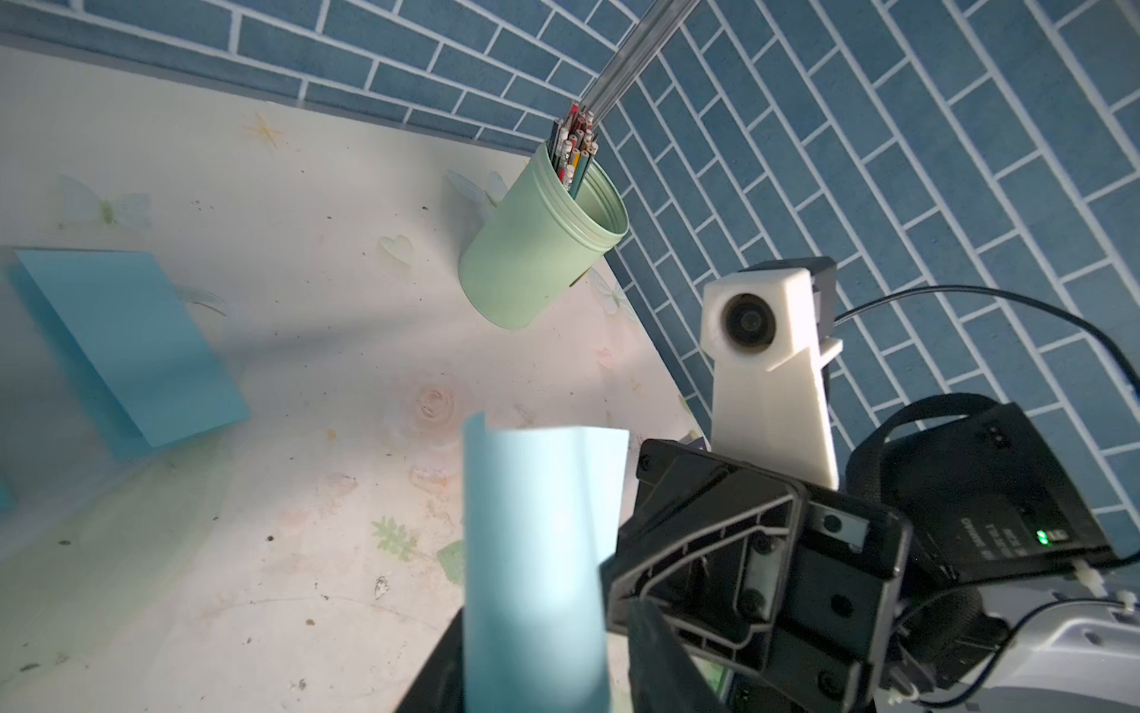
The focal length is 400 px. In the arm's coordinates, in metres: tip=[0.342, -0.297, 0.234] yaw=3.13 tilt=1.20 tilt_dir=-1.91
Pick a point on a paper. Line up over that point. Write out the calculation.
Paper: pixel (108, 293)
Spot straight below the gripper: (557, 608)
Error right in the image ~ -0.170 m
Error up in the image ~ 0.166 m
Image right, in the arm's axes = (cos(yaw), sin(yaw)) = (cos(3.13), sin(3.13)) = (-1.000, 0.012)
Image up, in the arm's axes = (-sin(yaw), cos(yaw)) = (-0.012, -1.000)
Move = error right * image right + error up * image up = -0.170 * (-1.000, 0.012) + 0.166 * (-0.012, -1.000) = (0.168, -0.168) m
Goal = tip + move = (0.342, -0.297) + (0.168, -0.168) = (0.510, -0.465) m
Length of the move = sqrt(0.168**2 + (-0.168)**2) = 0.238 m
Lined up to begin with (within 0.02 m)? 0.238 >= 0.02, so no
